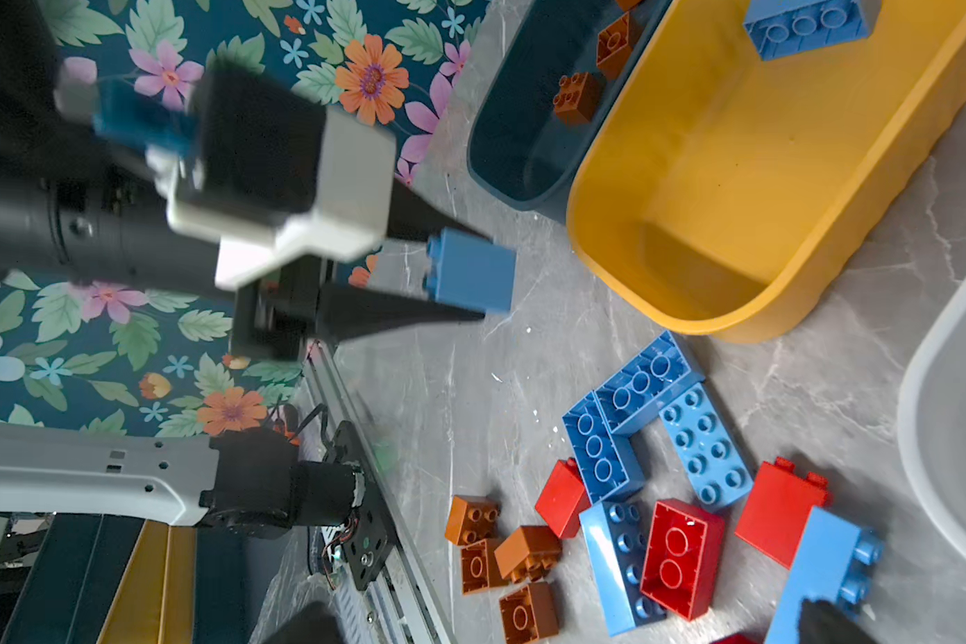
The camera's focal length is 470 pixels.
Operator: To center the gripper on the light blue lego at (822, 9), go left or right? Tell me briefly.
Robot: Right for the light blue lego at (822, 9).
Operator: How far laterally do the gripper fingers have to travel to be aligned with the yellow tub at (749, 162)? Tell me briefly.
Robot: Should be 11.8 cm right.
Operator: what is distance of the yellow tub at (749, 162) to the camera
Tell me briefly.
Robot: Around 28.9 cm.
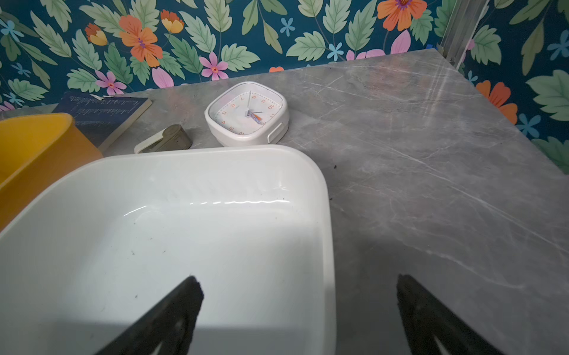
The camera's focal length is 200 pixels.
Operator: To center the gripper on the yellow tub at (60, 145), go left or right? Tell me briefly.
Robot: Left for the yellow tub at (60, 145).
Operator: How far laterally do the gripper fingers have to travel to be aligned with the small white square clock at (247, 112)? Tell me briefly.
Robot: Should be 5.9 cm left.
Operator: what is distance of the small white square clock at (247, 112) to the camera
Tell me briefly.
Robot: Around 25.1 cm.
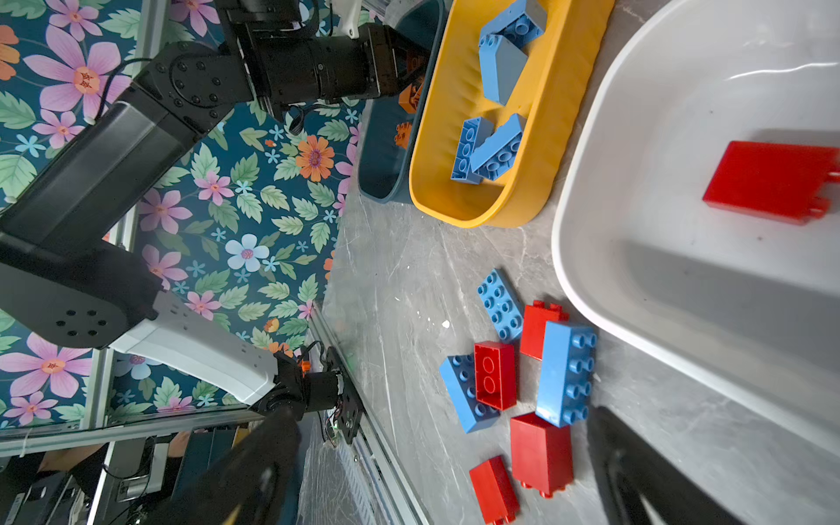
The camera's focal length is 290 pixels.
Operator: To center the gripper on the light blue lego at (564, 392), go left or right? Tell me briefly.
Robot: Right for the light blue lego at (564, 392).
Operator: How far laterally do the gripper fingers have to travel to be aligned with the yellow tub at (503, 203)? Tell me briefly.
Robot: Should be 5.1 cm right.
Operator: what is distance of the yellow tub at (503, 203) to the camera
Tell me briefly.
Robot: Around 22.1 cm.
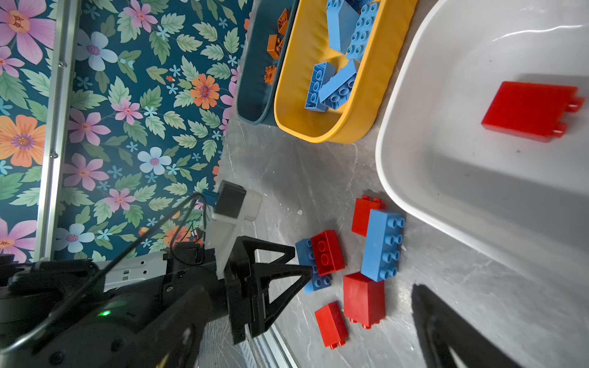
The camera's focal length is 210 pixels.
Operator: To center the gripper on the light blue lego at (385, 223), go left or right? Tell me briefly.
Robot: Right for the light blue lego at (385, 223).
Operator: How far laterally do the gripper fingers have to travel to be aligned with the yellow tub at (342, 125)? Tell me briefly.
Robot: Should be 4.0 cm right.
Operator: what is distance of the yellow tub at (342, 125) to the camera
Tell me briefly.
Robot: Around 22.0 cm.
